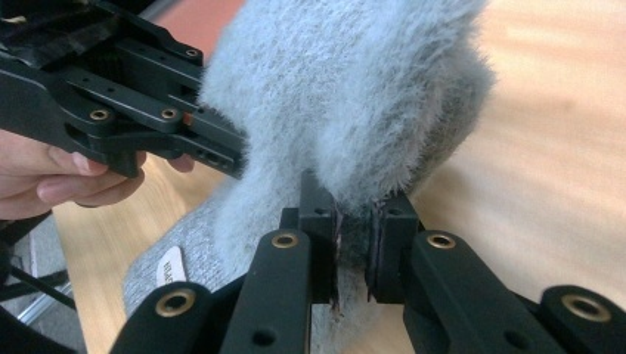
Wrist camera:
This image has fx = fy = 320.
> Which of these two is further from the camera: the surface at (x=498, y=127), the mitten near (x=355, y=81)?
the surface at (x=498, y=127)
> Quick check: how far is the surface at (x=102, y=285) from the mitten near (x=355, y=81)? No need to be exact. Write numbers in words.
twelve inches
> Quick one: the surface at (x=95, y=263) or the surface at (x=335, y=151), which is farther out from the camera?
the surface at (x=95, y=263)
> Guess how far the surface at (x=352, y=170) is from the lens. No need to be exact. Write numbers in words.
three inches
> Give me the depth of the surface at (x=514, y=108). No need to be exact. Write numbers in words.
nine inches
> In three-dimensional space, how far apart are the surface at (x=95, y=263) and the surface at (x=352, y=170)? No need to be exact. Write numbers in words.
twelve inches
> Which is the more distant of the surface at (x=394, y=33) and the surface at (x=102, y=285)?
the surface at (x=102, y=285)
